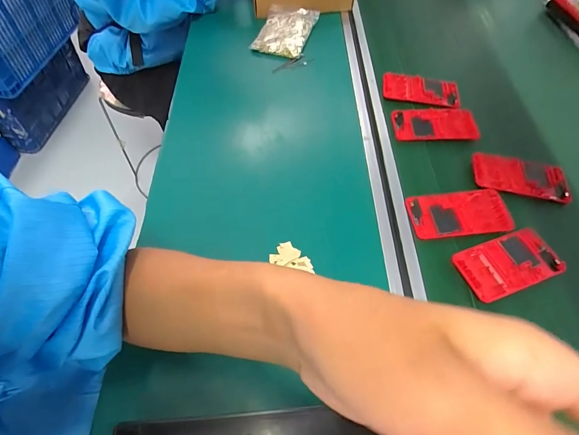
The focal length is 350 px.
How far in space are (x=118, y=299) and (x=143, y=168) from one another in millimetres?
1516

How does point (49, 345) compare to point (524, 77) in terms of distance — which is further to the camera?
point (524, 77)

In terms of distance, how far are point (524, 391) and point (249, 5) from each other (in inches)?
32.11

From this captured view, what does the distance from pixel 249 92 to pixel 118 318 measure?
0.60 m

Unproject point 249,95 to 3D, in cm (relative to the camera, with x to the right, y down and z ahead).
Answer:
(-9.0, -26.9, 75.7)

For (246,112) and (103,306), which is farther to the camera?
(246,112)

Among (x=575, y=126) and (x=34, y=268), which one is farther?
(x=575, y=126)

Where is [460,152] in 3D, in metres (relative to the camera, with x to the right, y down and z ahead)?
(0.266, -0.101, 0.552)

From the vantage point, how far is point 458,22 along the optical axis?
1206 mm

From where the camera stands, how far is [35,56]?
122.5cm

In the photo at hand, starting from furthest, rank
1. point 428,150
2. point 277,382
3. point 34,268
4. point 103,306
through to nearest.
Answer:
point 428,150
point 277,382
point 103,306
point 34,268

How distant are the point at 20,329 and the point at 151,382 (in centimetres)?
15.7

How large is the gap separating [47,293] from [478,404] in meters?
0.25

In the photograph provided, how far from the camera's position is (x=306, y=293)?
16.2 cm

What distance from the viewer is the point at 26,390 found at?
36.1 cm

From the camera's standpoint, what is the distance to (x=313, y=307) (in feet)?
0.51

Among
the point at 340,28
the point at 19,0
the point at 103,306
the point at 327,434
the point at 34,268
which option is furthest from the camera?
the point at 19,0

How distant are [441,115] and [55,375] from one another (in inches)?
24.70

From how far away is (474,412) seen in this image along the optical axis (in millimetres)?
114

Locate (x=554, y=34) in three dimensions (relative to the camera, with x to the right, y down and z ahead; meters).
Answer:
(0.548, -0.380, 0.740)

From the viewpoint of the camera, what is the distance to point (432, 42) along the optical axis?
1.29 metres

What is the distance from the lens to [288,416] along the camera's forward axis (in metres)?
0.33

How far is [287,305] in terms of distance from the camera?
163 mm
